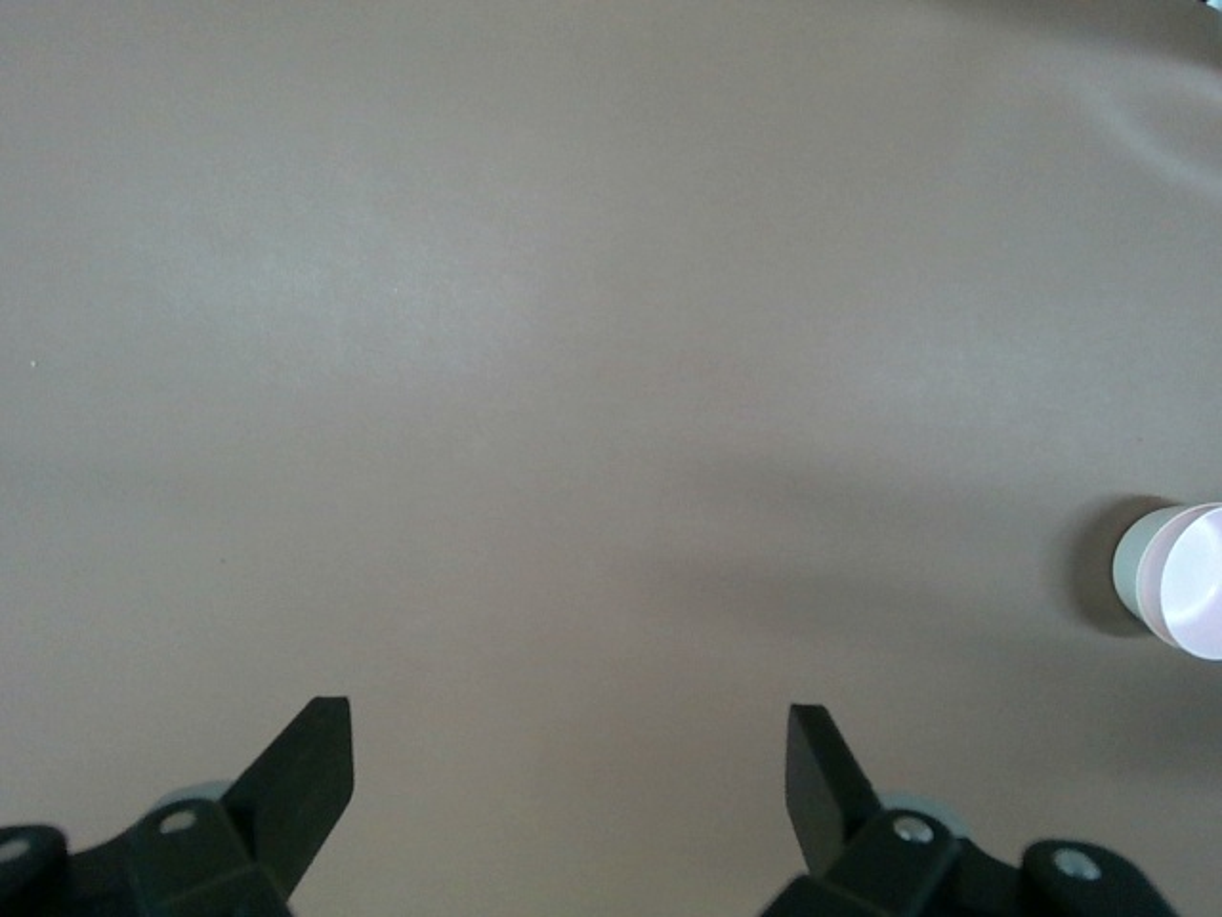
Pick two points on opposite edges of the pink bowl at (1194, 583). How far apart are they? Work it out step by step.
True span ~ 10.3 cm
Edges: (1166, 509), (1166, 642)
Span in pixels = 642 - 509 = 133 px
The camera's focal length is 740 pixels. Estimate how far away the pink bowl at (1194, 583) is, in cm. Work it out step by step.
Distance from the camera = focal length * true span / span in pixels = 740 * 10.3 / 133 = 57.3 cm
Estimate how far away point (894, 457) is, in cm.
59.1
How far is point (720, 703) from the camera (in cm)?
60.5
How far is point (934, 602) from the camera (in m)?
0.603
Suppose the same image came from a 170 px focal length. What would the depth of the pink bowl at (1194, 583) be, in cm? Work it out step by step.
Distance from the camera = focal length * true span / span in pixels = 170 * 10.3 / 133 = 13.2 cm
